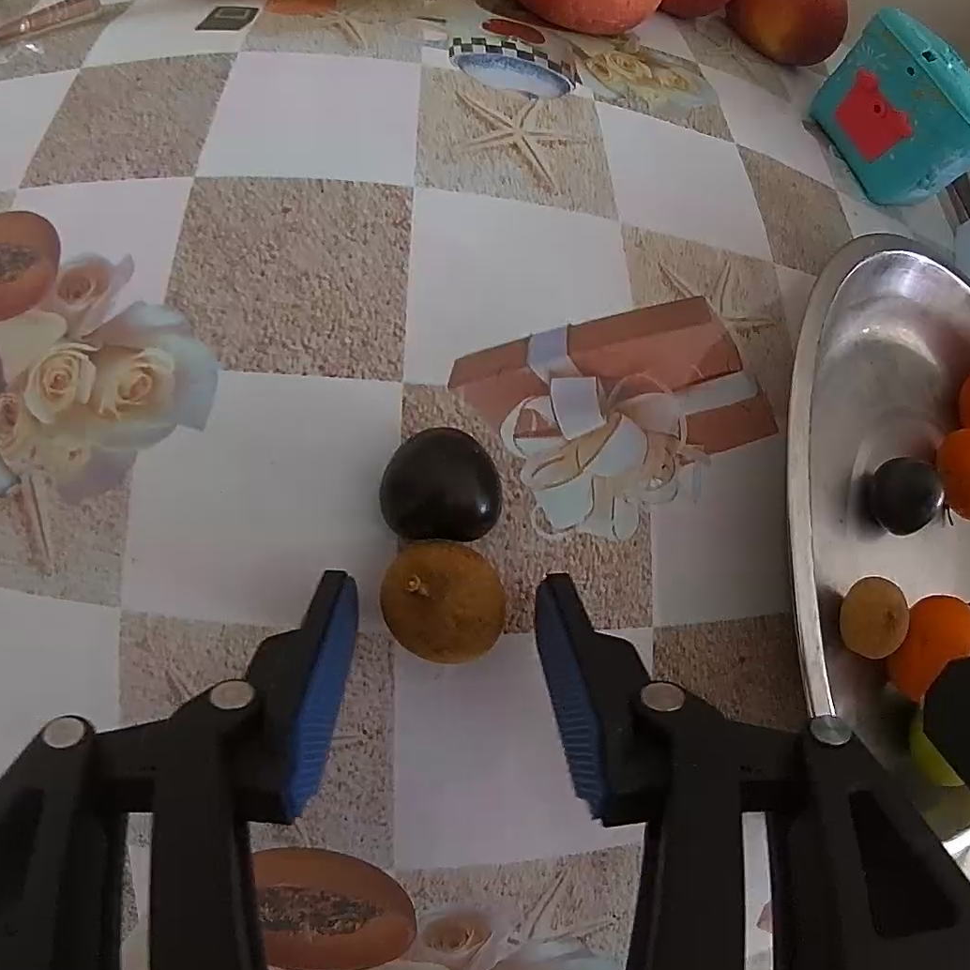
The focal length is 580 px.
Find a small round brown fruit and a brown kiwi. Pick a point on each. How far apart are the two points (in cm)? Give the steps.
Small round brown fruit: pixel (876, 614), depth ≈ 12.9 cm
Brown kiwi: pixel (443, 593), depth ≈ 11.2 cm
Offset in the image plane ≈ 13.1 cm
Depth offset = 12.9 − 11.2 = 1.7 cm
Total distance = √(offset in the image plane² + depth offset²) = √(13.1² + 1.7²) = 13.2 cm
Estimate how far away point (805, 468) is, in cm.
12.3
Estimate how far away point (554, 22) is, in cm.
19.9
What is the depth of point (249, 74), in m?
0.164
